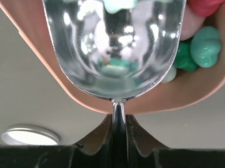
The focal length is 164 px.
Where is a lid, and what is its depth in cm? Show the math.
Pixel: (31, 134)
Edge pixels: (2, 134), (56, 134)
Size in the image = 56 - 2 = 54 px
Real size ≈ 8.5 cm
Depth = focal length * real size / size in the image = 164 * 8.5 / 54 = 25.8 cm
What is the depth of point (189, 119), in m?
0.218
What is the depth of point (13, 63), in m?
0.147
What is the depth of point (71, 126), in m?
0.240
